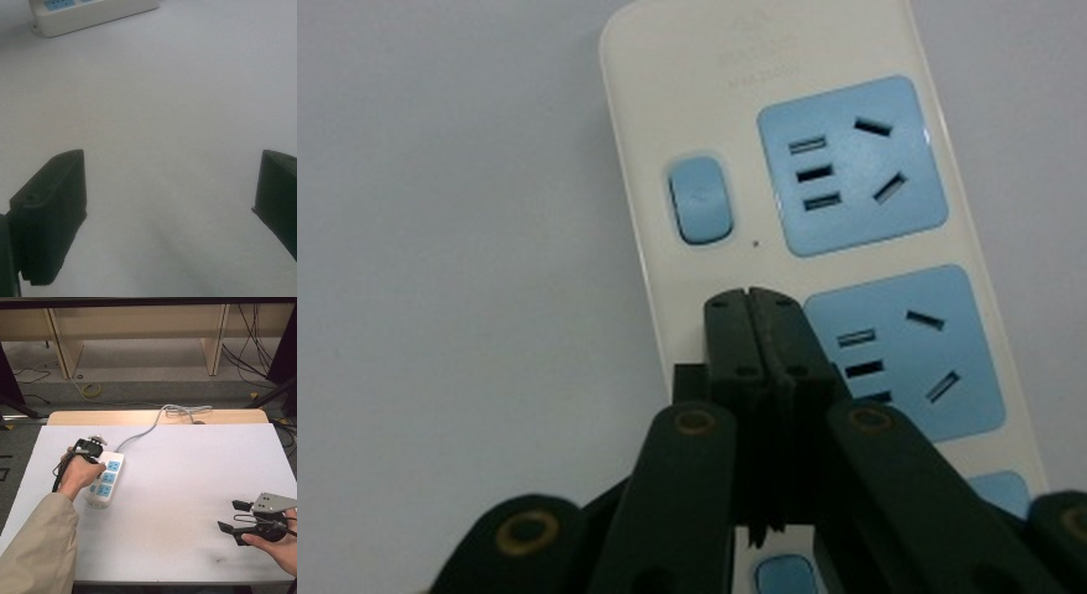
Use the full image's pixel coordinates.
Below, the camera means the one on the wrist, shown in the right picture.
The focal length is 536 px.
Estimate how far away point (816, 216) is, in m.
0.112
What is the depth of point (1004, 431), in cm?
10.5
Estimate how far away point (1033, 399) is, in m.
0.133
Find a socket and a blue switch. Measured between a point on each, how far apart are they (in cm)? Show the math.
Socket: at (853, 169), depth: about 11.3 cm
Blue switch: at (697, 196), depth: about 11.4 cm
Difference in the image plane: about 3.3 cm
Depth difference = 11.4 - 11.3 = 0.1 cm
Straight-line distance = sqrt(difference in the image plane^2 + depth difference^2) = sqrt(3.3^2 + 0.1^2) = 3.3 cm
